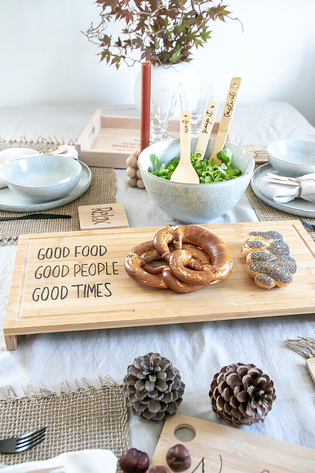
<question>who is bigger, the soft pretzel @ 180,259 or the wooden tray @ 118,140?</question>
<answer>the wooden tray</answer>
<question>Depth to the rust colored candle, please. Give it in mm. Roughly is fine.</question>
<answer>about 1257 mm</answer>
<question>Can you estimate how wide the light blue ceramic bowl @ 195,194 actually is (mm)? Roughly is fine.</question>
<answer>about 202 mm</answer>
<question>Could you estimate how far the light blue ceramic bowl @ 195,194 is from the camera (mm)? Roughly is fine.</question>
<answer>about 1096 mm</answer>
